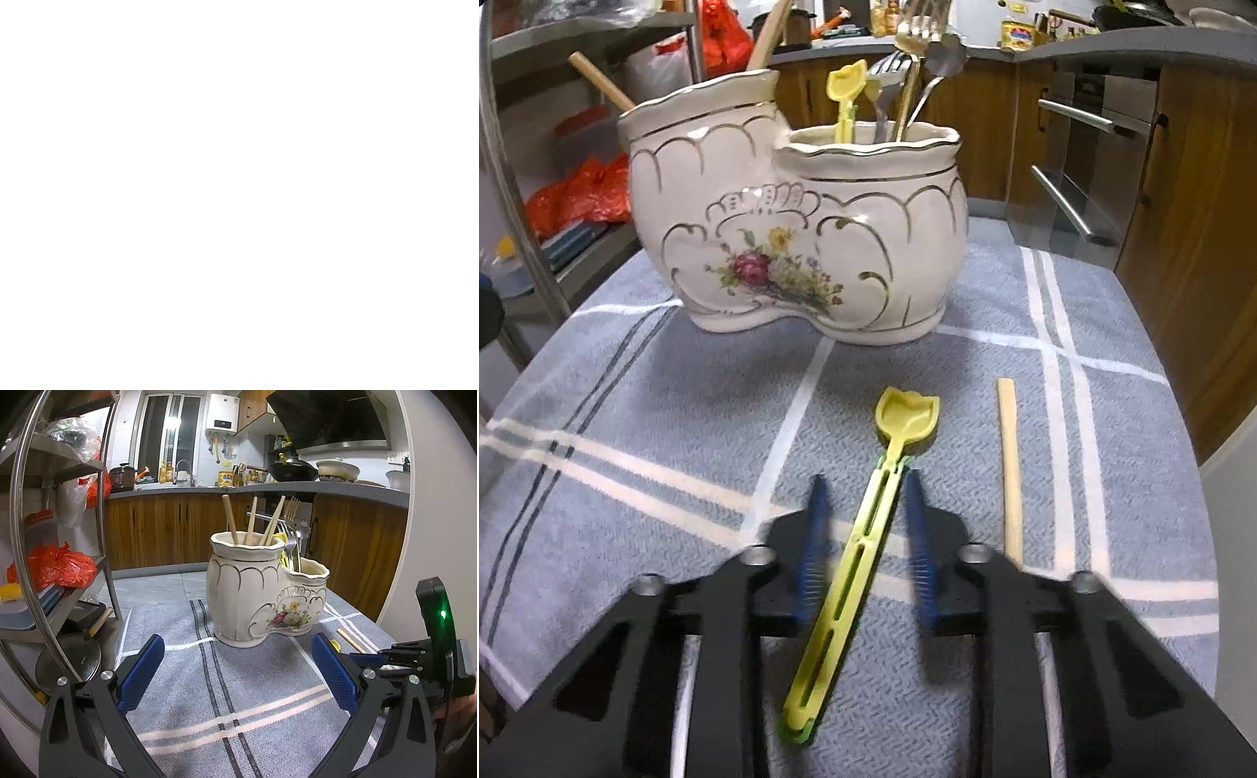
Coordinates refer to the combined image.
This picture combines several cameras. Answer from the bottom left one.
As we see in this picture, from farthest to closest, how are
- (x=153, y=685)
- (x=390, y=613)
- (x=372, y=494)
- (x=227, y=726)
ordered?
(x=372, y=494), (x=390, y=613), (x=153, y=685), (x=227, y=726)

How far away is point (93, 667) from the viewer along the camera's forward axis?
0.426 m

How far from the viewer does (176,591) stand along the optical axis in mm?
1379

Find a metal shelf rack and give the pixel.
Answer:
[77, 595]

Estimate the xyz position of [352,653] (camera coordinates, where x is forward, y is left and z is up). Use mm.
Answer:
(195, -153, -88)

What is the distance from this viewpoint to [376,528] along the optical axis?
0.392m

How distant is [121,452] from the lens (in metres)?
1.241

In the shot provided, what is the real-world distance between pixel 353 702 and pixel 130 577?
1779 mm

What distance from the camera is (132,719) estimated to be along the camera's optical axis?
0.386 feet

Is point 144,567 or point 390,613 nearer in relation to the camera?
point 390,613

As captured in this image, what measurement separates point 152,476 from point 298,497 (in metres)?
1.815

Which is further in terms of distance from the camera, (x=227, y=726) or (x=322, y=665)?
(x=227, y=726)

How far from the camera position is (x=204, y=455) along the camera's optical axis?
169.6 centimetres

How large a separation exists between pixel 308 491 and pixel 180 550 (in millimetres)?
1237

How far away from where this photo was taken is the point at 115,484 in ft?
3.815

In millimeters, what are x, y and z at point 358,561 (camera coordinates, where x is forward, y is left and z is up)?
(474, -375, 76)

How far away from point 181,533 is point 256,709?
5.097 ft

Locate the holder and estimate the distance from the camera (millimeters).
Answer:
(262, 595), 190 millimeters

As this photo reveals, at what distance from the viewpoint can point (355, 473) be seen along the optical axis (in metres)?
0.648
